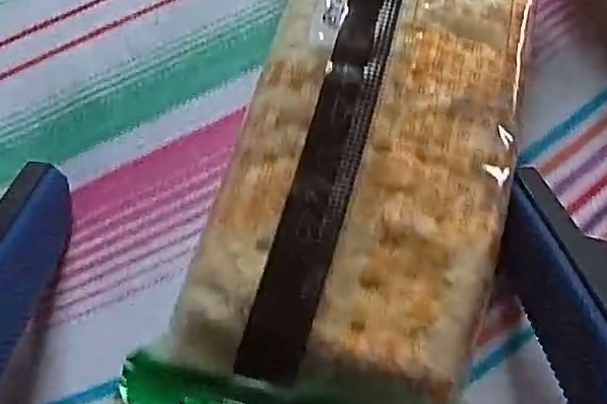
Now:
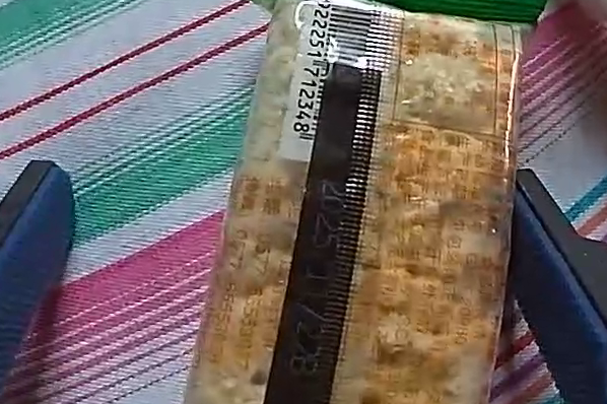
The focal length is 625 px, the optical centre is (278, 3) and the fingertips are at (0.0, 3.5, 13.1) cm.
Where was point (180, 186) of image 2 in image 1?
[196, 91]
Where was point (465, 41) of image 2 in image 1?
out of view
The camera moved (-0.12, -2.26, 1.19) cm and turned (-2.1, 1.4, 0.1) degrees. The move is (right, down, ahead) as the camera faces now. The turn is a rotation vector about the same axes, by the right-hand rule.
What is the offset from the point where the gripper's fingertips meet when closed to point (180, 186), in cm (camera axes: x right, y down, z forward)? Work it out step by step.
Same point in image 1: (196, 91)
Lens distortion: small
Without the rotation = (196, 91) rotated by (2.1, -1.4, -0.1) degrees = (181, 68)
Parallax in y = 68 − 186 = -118 px
Pixels from centre = 68 − 3 = 65 px
Depth = (focal length × move down − pixels from centre × move ahead) ÷ parallax = (625 × (-2.26) − 65 × 1.19) ÷ (-118) = (-1412.5 − 77.35) ÷ (-118) = -1489.85 ÷ (-118) = 12.6 cm
Right of the camera = (x − centre x) × depth ÷ focal length = (180 − 278) × 12.6 ÷ 625 = -2.0 cm
Down from the camera = (y − centre y) × depth ÷ focal length = (186 − 3) × 12.6 ÷ 625 = 3.7 cm
Offset = (right, down, depth) − fingertips = (-2.0, 3.7, 12.6) − (0.0, 3.5, 13.1) = (-2.0, 0.2, -0.5) cm
Between the fingers? maybe
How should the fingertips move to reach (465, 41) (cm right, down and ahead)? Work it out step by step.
Same point in image 1: out of view, so can't triangulate
Depth by eye ≈ 11.3 cm
Right of the camera = (x − centre x) × depth ÷ focal length = (465 − 278) × 11.3 ÷ 625 = 3.4 cm
Down from the camera = (y − centre y) × depth ÷ focal length = (41 − 3) × 11.3 ÷ 625 = 0.7 cm
Offset = (right, down, depth) − fingertips = (3.4, 0.7, 11.3) − (0.0, 3.5, 13.1) = (3.4, -2.8, -1.8) cm
Between the fingers? no
